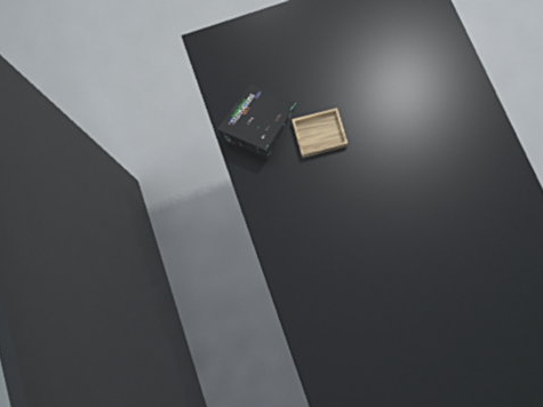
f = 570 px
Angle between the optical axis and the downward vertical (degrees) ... 16
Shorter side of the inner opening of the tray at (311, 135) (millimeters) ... 67
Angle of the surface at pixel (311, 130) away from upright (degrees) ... 90
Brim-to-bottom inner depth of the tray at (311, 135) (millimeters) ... 12
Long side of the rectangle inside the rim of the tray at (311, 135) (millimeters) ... 83
